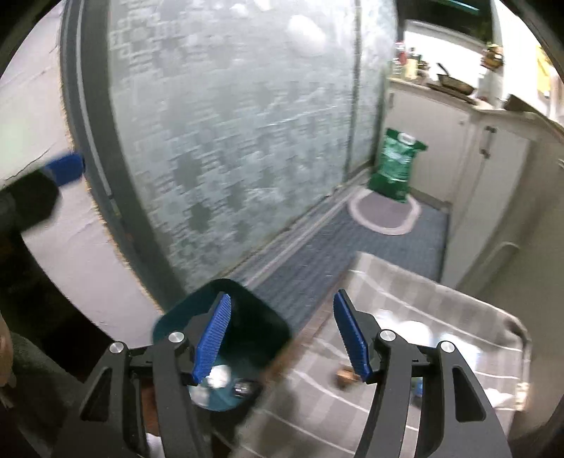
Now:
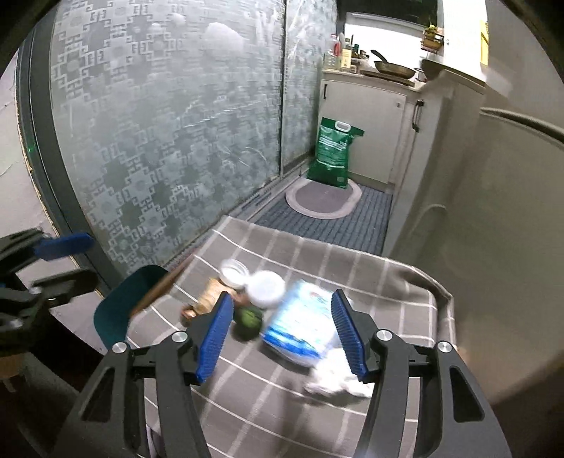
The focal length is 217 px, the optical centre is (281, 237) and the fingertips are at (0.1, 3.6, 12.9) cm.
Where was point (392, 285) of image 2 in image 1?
[500, 334]
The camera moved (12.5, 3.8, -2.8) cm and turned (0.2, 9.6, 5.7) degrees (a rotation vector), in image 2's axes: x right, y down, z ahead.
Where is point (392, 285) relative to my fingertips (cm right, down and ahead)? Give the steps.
In image 1: (500, 334)
Lens distortion: too large to triangulate
Depth ≈ 19.8 cm
Right of the camera ≈ 11.5 cm
Down from the camera ≈ 5.0 cm
Offset = (right, down, depth) − fingertips = (11.5, 5.0, 19.8) − (0.1, 3.6, 12.9) = (11.4, 1.4, 6.9) cm
Between the fingers? no
